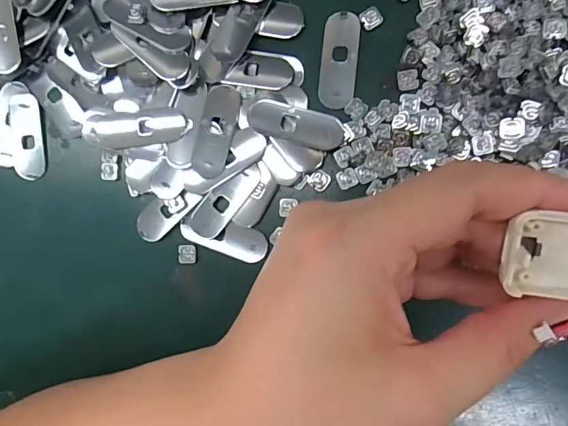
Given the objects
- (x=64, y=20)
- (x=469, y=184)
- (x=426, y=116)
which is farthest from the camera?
(x=64, y=20)

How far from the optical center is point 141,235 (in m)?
0.247

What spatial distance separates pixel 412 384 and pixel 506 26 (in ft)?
0.602

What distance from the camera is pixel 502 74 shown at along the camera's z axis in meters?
0.212

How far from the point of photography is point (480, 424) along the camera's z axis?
0.882ft

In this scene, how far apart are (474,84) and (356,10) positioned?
0.235 feet

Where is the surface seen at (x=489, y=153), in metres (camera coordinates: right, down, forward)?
(0.101, -0.029, 0.213)

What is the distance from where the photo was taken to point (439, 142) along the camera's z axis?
0.712 ft

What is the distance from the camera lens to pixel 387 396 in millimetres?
111

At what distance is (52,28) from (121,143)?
7.9cm

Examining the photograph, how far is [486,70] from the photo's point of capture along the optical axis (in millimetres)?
212

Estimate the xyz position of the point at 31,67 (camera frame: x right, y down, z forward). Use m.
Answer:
(-0.148, -0.085, 0.253)

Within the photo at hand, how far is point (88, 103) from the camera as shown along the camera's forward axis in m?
0.248

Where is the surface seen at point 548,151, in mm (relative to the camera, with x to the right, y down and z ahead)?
(127, -29, 207)

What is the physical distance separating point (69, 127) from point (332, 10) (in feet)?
0.535

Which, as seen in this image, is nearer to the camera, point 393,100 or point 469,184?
point 469,184

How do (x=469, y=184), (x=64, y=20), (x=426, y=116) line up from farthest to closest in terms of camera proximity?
(x=64, y=20) > (x=426, y=116) > (x=469, y=184)

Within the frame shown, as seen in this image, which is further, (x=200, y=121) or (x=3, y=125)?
(x=3, y=125)

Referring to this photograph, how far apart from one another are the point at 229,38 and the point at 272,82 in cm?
3.3

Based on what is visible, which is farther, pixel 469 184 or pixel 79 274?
pixel 79 274

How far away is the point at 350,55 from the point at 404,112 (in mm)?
42

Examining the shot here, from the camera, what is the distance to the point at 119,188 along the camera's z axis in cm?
24.8

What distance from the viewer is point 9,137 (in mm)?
256
